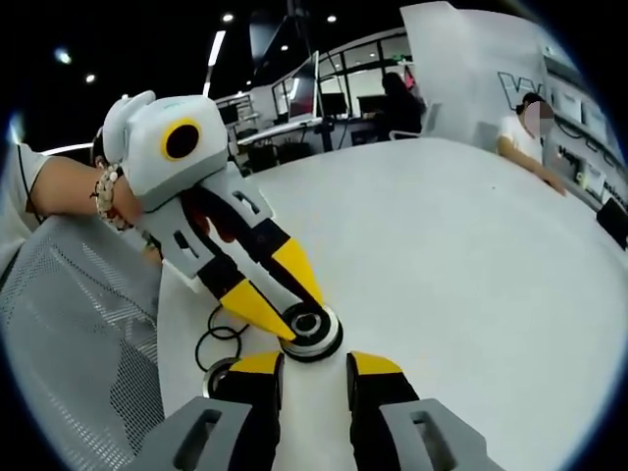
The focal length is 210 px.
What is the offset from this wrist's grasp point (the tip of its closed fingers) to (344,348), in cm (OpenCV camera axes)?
(1.5, 0.6, 0.5)

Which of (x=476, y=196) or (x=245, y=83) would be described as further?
(x=245, y=83)

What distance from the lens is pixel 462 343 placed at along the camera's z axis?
0.366ft

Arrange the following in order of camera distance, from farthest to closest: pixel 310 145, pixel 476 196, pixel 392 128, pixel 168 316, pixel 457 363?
pixel 310 145 > pixel 392 128 > pixel 476 196 > pixel 168 316 > pixel 457 363

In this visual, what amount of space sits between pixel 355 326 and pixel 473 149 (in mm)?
973

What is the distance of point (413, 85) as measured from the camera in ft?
5.17

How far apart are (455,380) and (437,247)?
0.14m

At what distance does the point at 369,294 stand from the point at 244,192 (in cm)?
12.7

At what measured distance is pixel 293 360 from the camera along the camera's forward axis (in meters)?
0.13

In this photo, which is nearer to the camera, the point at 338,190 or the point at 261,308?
the point at 261,308

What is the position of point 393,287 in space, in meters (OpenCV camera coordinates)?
(0.066, 0.032, 0.167)

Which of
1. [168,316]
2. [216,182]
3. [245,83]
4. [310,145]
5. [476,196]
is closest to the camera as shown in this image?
[216,182]

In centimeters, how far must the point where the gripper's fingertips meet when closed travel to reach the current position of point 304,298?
3.3

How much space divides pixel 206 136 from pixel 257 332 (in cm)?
14.5

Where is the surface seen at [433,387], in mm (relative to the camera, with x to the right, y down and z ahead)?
(74, 87, 95)

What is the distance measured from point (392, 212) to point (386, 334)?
0.18m

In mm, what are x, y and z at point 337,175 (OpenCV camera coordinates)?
(43, -158, 417)

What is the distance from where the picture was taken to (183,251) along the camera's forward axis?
0.360ft

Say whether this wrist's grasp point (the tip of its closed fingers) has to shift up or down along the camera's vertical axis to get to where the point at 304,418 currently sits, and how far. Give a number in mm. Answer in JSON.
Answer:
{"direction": "down", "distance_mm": 39}

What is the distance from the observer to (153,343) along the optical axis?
0.15m

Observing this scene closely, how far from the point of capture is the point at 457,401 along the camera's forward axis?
0.264ft

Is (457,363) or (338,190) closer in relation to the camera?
(457,363)

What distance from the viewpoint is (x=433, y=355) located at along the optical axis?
0.11 metres

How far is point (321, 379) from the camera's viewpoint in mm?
115

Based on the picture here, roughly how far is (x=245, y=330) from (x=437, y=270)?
0.18 m

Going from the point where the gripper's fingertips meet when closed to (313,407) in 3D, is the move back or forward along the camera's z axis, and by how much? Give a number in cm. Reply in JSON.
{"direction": "back", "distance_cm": 2.6}

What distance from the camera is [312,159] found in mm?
572
